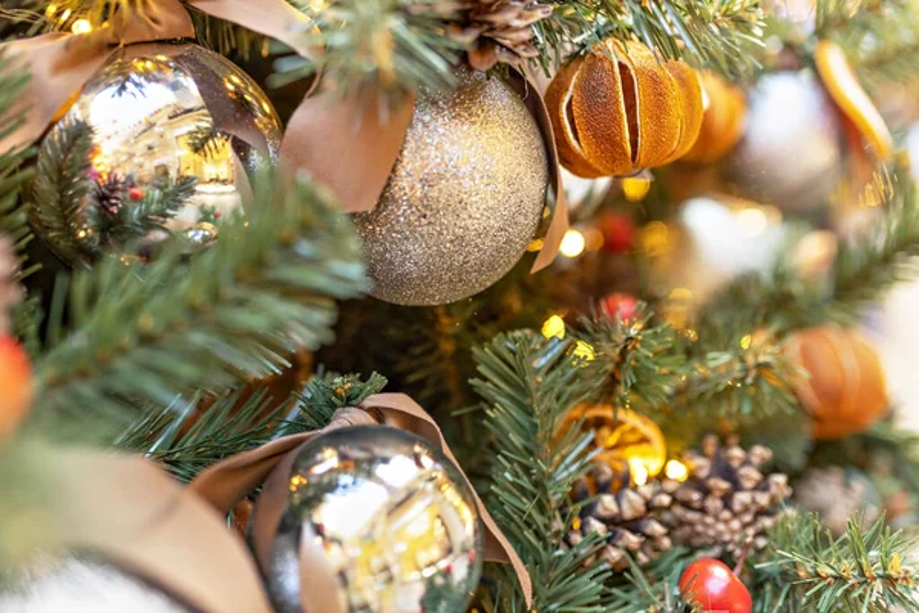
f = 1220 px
I'd like the distance from the camera to the dried orange slice at pixel x=852, y=97. I need it in inches. -> 22.1
What's the camera's distance to the round christmas ornament at pixel x=167, y=135 (inches)? -> 14.5
I want to know how far the pine cone at pixel x=726, y=498 is from the round christmas ornament at pixel x=167, y=135. I need it in inches. -> 10.3
What is the true 3D distance from the dried orange slice at pixel x=852, y=97 to the gold glitter ornament ball at pixel x=457, y=196 (inches)? -> 10.2
how far is it the spot at pixel x=77, y=520 to the spot at pixel x=225, y=302
I need it in inches. -> 2.4
Farther one, the gold glitter ornament ball or the pine cone at pixel x=726, y=498? -> pine cone
Let me know the depth of the spot at pixel x=77, y=520. I need it in inches. -> 10.9
What's the camera depth reading for the spot at pixel x=225, y=302 (inches)? -> 11.5
